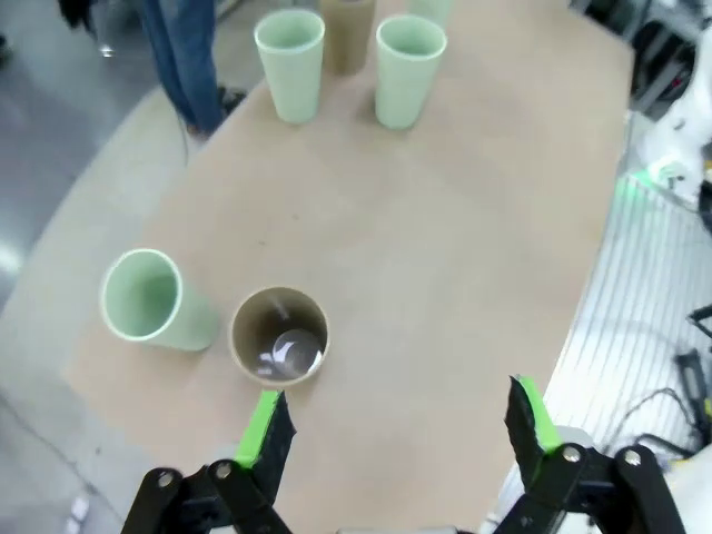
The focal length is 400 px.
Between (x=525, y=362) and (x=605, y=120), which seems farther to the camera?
(x=605, y=120)

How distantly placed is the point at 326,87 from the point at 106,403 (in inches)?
22.72

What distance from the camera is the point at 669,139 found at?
2.246ft

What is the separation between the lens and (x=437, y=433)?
46.5 cm

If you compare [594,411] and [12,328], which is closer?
[594,411]

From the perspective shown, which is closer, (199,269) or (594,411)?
(199,269)

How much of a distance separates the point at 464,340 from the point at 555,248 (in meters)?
0.203

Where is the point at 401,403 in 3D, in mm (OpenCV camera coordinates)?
(53, 157, 475)

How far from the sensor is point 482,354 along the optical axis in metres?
0.497

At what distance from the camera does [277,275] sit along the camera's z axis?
0.515 metres

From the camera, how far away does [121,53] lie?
69.52 inches

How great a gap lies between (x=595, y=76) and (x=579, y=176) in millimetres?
298

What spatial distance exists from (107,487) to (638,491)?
66.41 inches

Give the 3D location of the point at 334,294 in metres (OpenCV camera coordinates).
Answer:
(-0.029, 0.025, 0.512)

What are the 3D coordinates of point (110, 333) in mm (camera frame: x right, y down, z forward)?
(-337, 80, 477)

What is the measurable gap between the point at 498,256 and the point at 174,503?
0.522 m

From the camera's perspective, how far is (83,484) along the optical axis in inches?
46.10

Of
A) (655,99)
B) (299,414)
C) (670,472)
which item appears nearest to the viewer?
(299,414)

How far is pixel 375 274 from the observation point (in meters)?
0.522

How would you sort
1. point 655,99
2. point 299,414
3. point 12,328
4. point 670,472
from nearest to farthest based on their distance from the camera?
point 299,414 → point 670,472 → point 12,328 → point 655,99

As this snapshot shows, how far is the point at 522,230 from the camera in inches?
21.72

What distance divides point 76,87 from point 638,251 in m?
2.581

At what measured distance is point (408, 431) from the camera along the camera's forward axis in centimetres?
46.5
